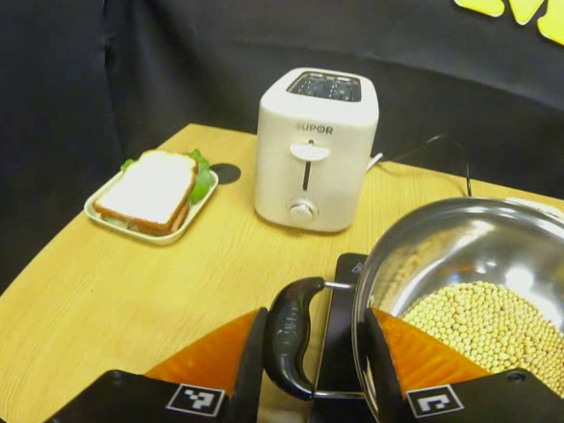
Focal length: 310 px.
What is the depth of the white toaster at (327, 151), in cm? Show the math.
Actual size ~ 10.9 cm
Edge pixels: (257, 141), (370, 157)
Size in pixels = sqrt((370 - 257)**2 + (157 - 141)**2) = 114 px
Distance from the camera = focal length * actual size / size in pixels = 310 * 10.9 / 114 = 29.6 cm
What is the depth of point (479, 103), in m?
0.547
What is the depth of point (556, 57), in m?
0.465
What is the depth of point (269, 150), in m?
0.288
